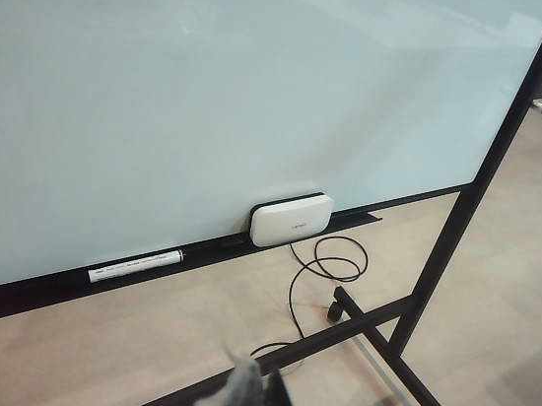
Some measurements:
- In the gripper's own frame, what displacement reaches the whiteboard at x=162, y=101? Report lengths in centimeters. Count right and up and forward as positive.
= [-14.0, -5.1, 38.4]
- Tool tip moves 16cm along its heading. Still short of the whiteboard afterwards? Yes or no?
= yes
